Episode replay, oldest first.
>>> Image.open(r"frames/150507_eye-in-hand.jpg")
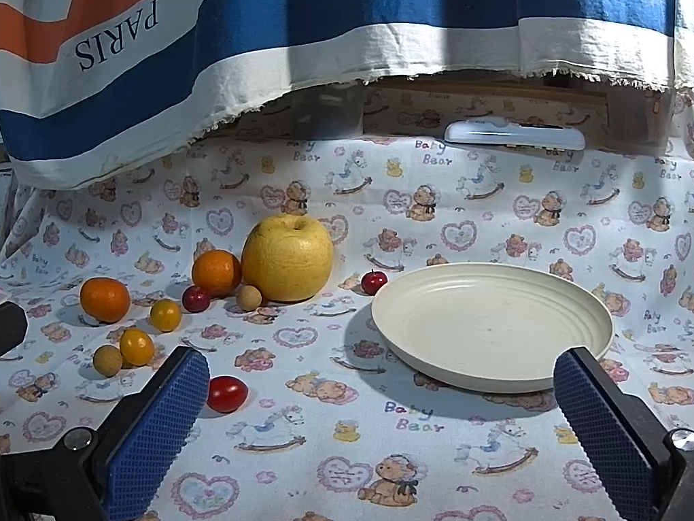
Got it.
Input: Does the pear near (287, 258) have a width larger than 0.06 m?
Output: Yes
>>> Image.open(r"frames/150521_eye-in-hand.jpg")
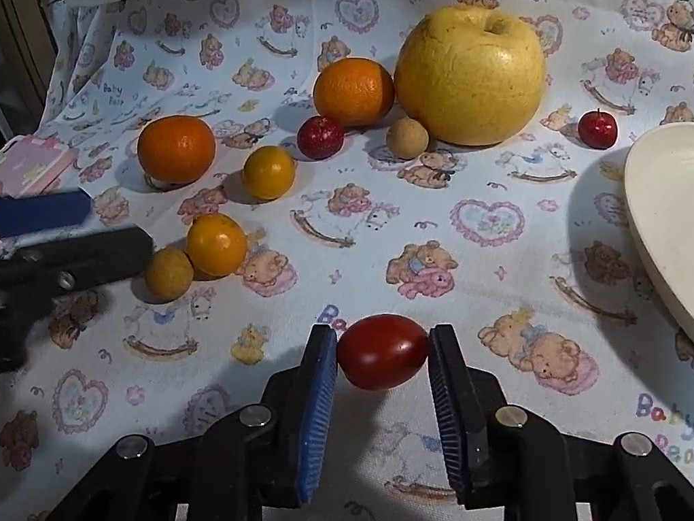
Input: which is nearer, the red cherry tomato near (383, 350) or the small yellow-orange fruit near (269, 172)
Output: The red cherry tomato
